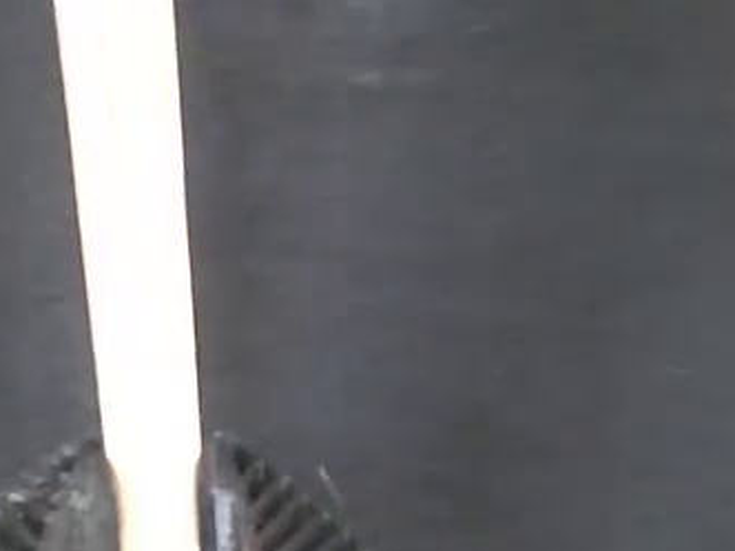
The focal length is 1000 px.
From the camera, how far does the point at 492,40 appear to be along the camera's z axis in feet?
0.551

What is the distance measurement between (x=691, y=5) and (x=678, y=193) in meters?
0.031

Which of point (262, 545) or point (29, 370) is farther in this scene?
point (29, 370)

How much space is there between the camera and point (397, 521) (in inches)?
7.20

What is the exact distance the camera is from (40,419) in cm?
15.7

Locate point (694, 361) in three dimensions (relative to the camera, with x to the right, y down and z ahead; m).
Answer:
(0.060, 0.016, 0.195)

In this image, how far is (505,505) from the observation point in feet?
0.622

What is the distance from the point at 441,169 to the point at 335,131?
0.019m

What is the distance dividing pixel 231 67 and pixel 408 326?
0.053 m

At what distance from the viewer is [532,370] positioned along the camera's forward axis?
185 millimetres

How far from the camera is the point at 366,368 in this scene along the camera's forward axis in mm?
174

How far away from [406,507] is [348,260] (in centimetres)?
4.8

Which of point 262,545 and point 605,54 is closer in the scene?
point 262,545

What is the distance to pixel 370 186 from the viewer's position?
0.548ft

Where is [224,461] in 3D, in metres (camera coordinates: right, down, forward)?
(-0.018, 0.023, 0.125)

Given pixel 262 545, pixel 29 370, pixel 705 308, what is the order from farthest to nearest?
pixel 705 308, pixel 29 370, pixel 262 545

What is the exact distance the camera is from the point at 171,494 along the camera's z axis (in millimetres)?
128

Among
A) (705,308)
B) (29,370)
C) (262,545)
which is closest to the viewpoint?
(262,545)

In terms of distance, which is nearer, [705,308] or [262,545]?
[262,545]

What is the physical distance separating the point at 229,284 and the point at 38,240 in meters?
0.031

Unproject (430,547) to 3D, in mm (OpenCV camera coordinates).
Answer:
(12, 50, 186)

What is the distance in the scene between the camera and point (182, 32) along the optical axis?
0.152m

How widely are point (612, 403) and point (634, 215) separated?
1.37 inches
